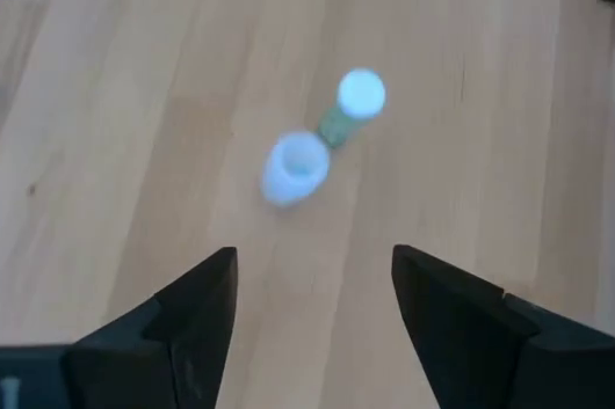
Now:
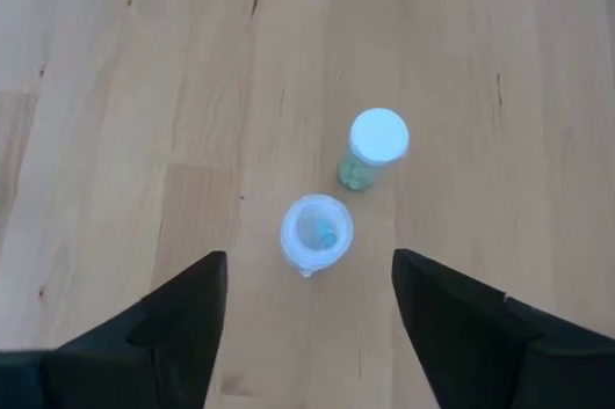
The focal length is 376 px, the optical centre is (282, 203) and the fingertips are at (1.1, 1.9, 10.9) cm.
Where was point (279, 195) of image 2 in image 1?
[264, 136]
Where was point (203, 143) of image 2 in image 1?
[204, 79]
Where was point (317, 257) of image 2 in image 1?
[295, 183]
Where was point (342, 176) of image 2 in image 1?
[322, 129]
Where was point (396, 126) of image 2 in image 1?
[376, 87]
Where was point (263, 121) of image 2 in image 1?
[261, 67]
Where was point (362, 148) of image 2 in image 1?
[345, 101]
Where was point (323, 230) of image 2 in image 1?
[304, 160]
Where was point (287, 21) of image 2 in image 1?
out of view
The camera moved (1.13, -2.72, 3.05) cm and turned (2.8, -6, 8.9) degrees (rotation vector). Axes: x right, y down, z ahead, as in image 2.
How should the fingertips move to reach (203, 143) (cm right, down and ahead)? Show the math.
In image 1: (204, 79)
Lens distortion: small
Corrected for the turn = (204, 79) rotated by (-2.8, 6, -8.9) degrees = (229, 111)
Disparity in y = 111 - 143 = -32 px
Pixels from centre = 111 - 203 = -92 px
Depth = (focal length * move down - pixels from centre * move ahead) / disparity = (376 * (-2.72) - (-92) * 3.05) / (-32) = (-1022.72 - (-280.6)) / (-32) = -742.12 / (-32) = 23.2 cm
Right of the camera = (x - centre x) * depth / focal length = (203 - 282) * 23.2 / 376 = -4.9 cm
Down from the camera = (y - centre y) * depth / focal length = (143 - 203) * 23.2 / 376 = -3.7 cm
Offset = (right, down, depth) - fingertips = (-4.9, -3.7, 23.2) - (1.1, 1.9, 10.9) = (-6.0, -5.6, 12.3) cm
Would closing now pinch that exact spot? no
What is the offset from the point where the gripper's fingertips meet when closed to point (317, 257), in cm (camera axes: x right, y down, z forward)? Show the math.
In image 1: (295, 183)
Lens distortion: small
Corrected for the turn = (295, 183) rotated by (-2.8, 6, -8.9) degrees = (333, 196)
Disparity in y = 196 - 257 = -61 px
Pixels from centre = 196 - 203 = -7 px
Depth = (focal length * move down - pixels from centre * move ahead) / disparity = (376 * (-2.72) - (-7) * 3.05) / (-61) = (-1022.72 - (-21.35)) / (-61) = -1001.37 / (-61) = 16.4 cm
Right of the camera = (x - centre x) * depth / focal length = (317 - 282) * 16.4 / 376 = 1.5 cm
Down from the camera = (y - centre y) * depth / focal length = (257 - 203) * 16.4 / 376 = 2.4 cm
Offset = (right, down, depth) - fingertips = (1.5, 2.4, 16.4) - (1.1, 1.9, 10.9) = (0.4, 0.5, 5.5) cm
Would closing now pinch that exact spot? no
